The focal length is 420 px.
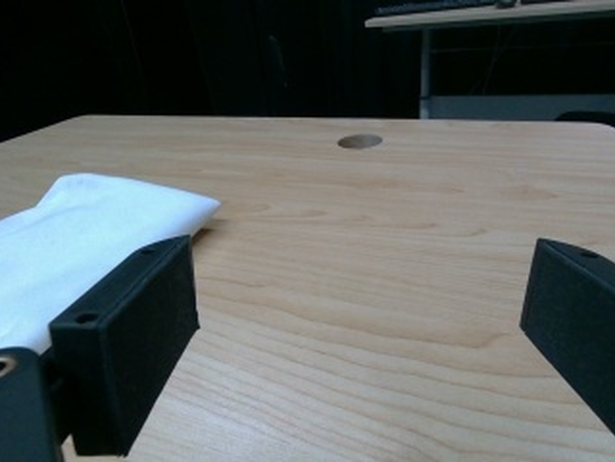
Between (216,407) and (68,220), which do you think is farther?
(68,220)

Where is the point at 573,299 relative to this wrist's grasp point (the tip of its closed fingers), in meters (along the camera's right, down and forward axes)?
(0.041, 0.007, -0.030)

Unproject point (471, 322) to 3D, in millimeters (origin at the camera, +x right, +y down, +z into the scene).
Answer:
(83, 46, 207)

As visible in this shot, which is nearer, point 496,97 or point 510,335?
point 510,335

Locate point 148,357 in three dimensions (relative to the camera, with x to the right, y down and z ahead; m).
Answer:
(-0.029, 0.023, 0.078)

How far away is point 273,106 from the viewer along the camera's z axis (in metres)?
1.66

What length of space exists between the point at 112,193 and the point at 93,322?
0.919 feet

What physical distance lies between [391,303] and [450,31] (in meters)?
1.82

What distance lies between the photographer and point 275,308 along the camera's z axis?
235 mm

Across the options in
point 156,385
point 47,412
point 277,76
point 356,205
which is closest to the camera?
point 47,412

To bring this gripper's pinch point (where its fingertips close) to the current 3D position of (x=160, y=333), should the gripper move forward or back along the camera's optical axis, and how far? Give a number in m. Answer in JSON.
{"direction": "back", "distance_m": 0.029}

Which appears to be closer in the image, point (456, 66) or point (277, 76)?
point (277, 76)

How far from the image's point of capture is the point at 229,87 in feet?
5.34

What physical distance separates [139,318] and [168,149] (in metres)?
0.48

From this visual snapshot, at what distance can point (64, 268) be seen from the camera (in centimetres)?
26.1

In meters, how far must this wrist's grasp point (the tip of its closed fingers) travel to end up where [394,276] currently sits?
0.14

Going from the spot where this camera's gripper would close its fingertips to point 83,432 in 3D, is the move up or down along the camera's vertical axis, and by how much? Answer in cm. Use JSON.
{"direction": "down", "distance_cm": 2.6}

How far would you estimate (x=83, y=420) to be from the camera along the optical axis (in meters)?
0.07

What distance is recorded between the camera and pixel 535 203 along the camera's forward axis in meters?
0.30

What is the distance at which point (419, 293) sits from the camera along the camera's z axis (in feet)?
0.76

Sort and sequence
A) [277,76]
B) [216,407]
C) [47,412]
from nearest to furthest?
[47,412]
[216,407]
[277,76]

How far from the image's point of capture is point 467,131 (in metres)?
0.45

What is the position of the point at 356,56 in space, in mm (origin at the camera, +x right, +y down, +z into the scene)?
(225, -795, 1897)

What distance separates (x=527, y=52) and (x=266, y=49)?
41.51 inches

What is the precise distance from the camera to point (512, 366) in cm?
18.0

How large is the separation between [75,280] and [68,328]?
0.21 m

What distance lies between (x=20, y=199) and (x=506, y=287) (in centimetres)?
45.4
